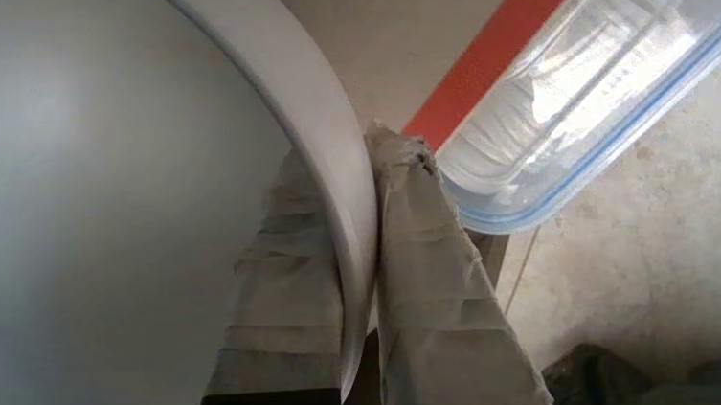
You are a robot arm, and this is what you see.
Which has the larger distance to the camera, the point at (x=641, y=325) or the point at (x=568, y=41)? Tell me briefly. The point at (x=641, y=325) is further.
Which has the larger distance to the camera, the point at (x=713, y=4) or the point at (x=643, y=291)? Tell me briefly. The point at (x=643, y=291) is further.
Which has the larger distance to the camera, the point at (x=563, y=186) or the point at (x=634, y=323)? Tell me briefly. The point at (x=634, y=323) is further.
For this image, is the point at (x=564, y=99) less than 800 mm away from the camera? Yes
